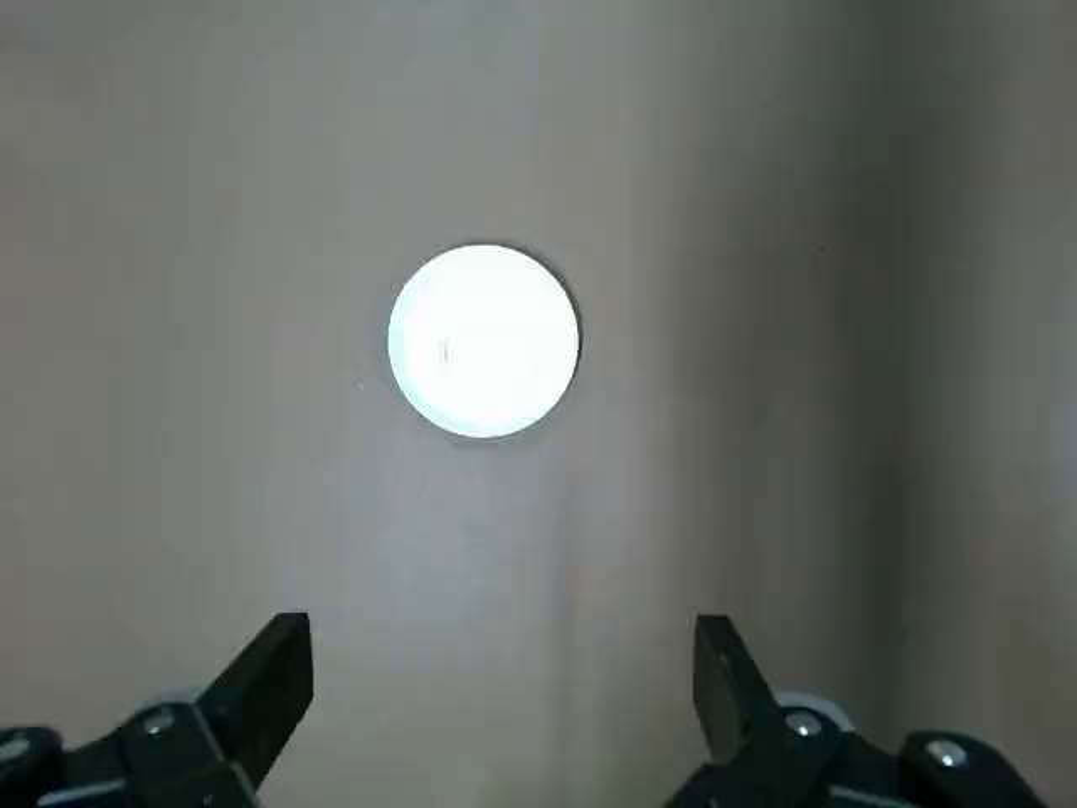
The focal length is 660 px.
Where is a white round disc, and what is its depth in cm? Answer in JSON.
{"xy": [483, 329], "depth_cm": 64.6}
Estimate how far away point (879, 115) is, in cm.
61.8
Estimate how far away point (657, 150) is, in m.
0.630
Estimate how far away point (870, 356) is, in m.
0.638
